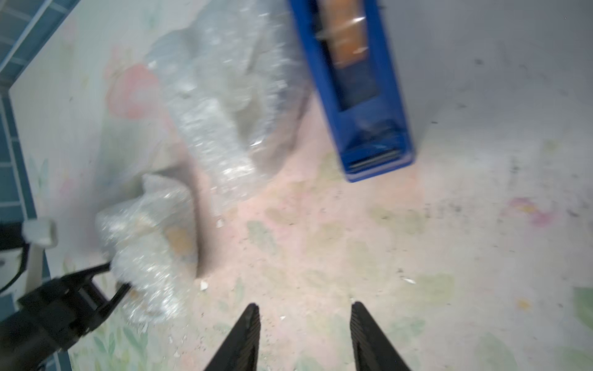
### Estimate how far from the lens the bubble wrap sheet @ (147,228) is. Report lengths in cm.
24.8cm

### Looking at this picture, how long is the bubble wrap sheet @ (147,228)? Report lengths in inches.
5.6in

